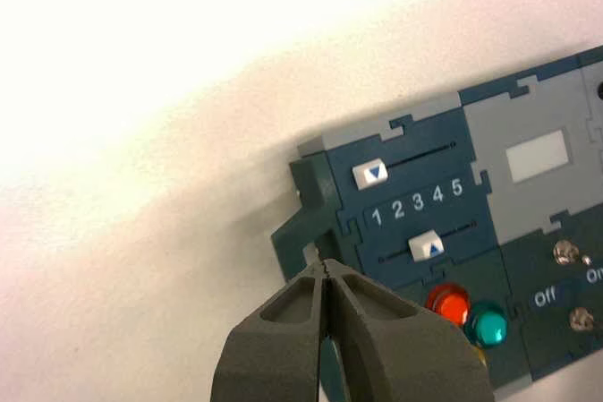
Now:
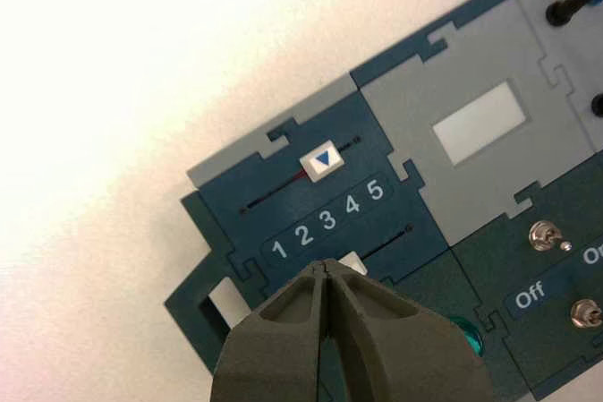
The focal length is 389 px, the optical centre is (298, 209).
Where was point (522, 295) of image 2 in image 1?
[540, 295]
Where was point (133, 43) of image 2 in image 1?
[256, 18]
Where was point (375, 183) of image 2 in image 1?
[458, 181]
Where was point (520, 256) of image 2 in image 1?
[545, 264]
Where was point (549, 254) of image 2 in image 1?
[565, 267]
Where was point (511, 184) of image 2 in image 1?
[549, 208]
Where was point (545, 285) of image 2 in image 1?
[557, 291]
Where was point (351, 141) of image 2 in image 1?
[448, 144]
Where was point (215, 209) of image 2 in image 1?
[335, 170]
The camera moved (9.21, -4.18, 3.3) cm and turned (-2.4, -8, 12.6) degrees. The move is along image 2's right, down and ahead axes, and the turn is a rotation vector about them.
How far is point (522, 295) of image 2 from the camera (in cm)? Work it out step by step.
Same point in image 1: (540, 295)
Lens distortion: small
With the camera's turn undone = (540, 295) rotated by (2.4, 8, -12.6) degrees = (634, 220)
Disparity in x = 634 − 522 = 112 px
Pixels from centre = 634 − 298 = 336 px
Depth = (focal length × move right − pixels from centre × move ahead) / disparity = (389 × 9.21 − 336 × 3.3) / 112 = (3582.69 − 1108.8) / 112 = 2473.89 / 112 = 22.1 cm
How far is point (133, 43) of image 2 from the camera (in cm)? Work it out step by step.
Same point in image 1: (256, 18)
Lens distortion: small
With the camera's turn undone = (256, 18) rotated by (2.4, 8, -12.6) degrees = (267, 8)
Disparity in x = 267 − 133 = 134 px
Pixels from centre = 267 − 298 = -31 px
Depth = (focal length × move right − pixels from centre × move ahead) / disparity = (389 × 9.21 − (-31) × 3.3) / 134 = (3582.69 − (-102.3)) / 134 = 3684.99 / 134 = 27.5 cm
